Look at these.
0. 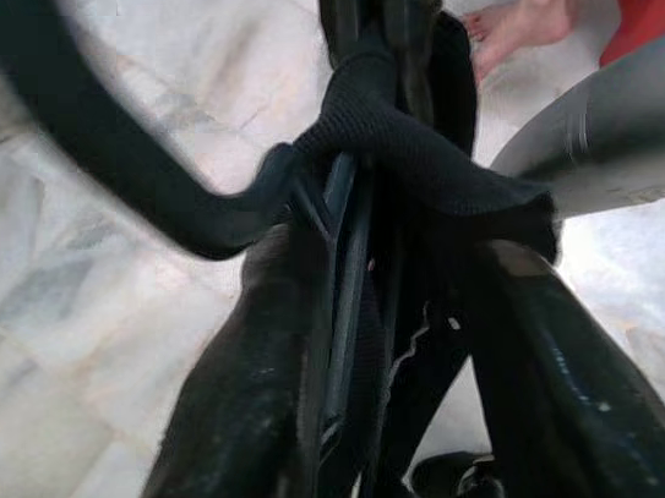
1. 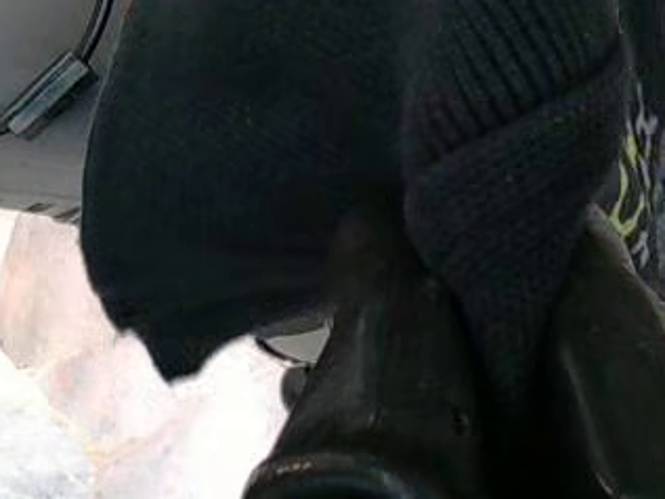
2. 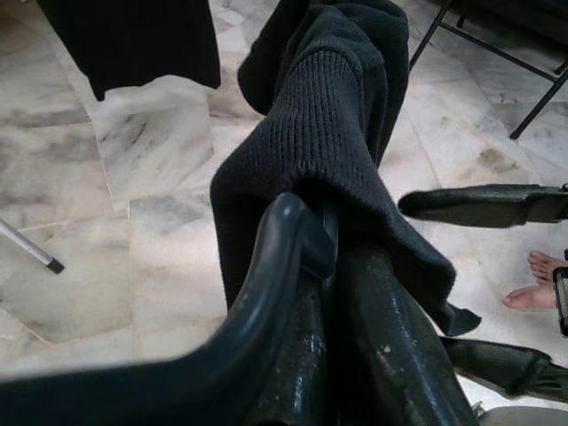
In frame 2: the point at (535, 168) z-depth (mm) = 1132
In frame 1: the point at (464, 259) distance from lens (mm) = 65
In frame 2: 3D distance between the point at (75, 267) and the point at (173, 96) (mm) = 609
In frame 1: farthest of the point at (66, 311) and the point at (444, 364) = point at (66, 311)
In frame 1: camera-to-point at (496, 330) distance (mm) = 64
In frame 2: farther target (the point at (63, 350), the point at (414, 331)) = point at (63, 350)
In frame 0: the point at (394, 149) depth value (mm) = 98
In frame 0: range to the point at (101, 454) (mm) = 856
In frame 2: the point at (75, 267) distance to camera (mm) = 877
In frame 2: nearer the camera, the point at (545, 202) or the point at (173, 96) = point at (545, 202)
